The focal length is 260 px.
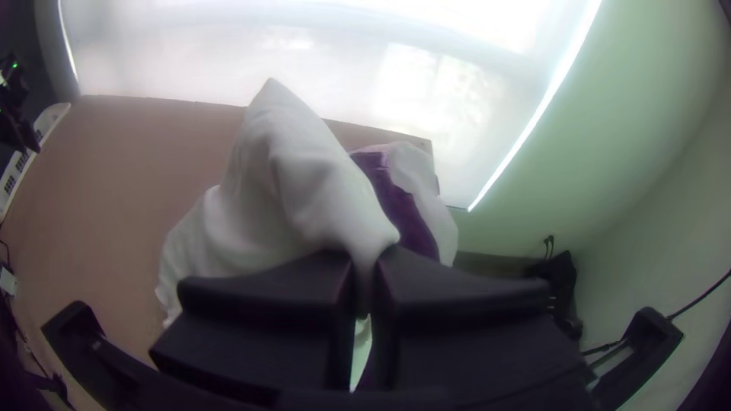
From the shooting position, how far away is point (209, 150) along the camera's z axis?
17.09 inches

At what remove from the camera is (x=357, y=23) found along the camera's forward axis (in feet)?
1.652

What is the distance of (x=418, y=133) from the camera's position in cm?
70.7

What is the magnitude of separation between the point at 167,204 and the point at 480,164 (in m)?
0.814

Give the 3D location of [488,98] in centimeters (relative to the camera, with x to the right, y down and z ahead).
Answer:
(31.0, -19.3, 59.5)

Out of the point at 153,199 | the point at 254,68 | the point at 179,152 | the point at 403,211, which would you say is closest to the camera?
the point at 403,211

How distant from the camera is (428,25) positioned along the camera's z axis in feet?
1.603

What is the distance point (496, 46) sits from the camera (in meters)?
0.492

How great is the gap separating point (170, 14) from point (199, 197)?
54.6cm

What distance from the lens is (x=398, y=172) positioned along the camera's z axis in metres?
0.307

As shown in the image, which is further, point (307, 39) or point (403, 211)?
point (307, 39)

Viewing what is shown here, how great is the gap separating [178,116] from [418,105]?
589mm

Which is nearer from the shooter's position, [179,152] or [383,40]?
[179,152]

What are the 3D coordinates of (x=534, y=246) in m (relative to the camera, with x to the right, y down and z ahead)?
(0.875, 0.376, 1.125)

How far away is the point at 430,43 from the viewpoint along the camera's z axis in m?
0.518

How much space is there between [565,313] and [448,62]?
154.3cm

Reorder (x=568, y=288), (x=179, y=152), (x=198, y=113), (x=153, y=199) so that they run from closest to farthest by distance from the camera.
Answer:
(x=153, y=199), (x=179, y=152), (x=198, y=113), (x=568, y=288)

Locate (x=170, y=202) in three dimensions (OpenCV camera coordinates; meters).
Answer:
(-0.330, 0.047, 0.351)

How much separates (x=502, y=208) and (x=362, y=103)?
672 millimetres

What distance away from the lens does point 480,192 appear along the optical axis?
86.2cm

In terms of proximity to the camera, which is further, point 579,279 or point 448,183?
point 579,279

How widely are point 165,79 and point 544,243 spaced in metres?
1.764

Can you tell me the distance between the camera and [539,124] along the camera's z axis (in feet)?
2.025
